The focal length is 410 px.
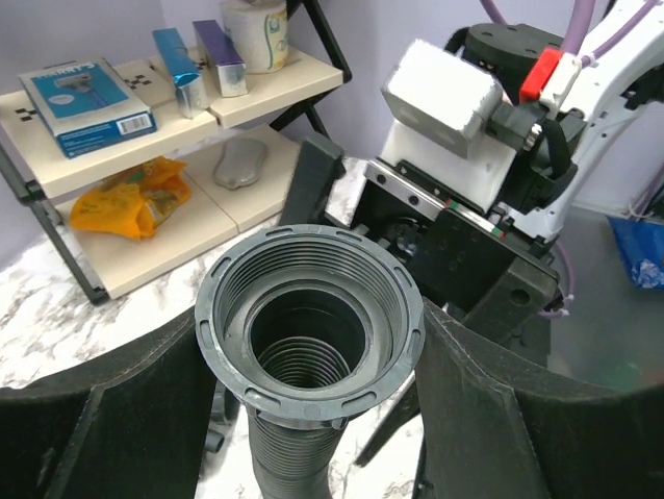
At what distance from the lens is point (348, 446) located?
508mm

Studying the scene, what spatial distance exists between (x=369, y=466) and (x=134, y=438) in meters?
0.48

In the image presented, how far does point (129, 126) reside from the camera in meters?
0.52

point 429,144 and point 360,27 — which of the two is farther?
point 360,27

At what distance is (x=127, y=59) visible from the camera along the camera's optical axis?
78.6 centimetres

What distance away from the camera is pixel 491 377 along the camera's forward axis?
0.08m

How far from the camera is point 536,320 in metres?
0.64

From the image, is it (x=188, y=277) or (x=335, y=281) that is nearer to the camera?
(x=335, y=281)

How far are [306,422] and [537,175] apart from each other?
0.16m

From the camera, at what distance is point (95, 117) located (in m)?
0.51

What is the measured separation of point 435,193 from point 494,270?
0.05 meters

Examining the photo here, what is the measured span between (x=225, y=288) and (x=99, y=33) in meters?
0.80

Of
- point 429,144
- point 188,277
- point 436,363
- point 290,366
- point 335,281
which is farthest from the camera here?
point 188,277

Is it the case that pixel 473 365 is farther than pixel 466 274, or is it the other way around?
pixel 466 274

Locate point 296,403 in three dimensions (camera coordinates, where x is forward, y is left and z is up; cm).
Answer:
(10.6, 0.9, -4.0)

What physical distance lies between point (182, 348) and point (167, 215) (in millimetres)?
662

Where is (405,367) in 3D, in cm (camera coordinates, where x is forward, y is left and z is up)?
(11.3, -2.0, -3.3)

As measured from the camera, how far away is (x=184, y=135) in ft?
1.81

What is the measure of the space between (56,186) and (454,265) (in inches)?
18.72

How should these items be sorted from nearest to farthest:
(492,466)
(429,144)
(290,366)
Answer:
(492,466)
(290,366)
(429,144)

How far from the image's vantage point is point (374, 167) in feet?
0.68

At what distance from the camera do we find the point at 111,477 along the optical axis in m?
0.07

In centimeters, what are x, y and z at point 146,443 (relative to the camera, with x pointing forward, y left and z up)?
(8.5, 3.9, -4.1)
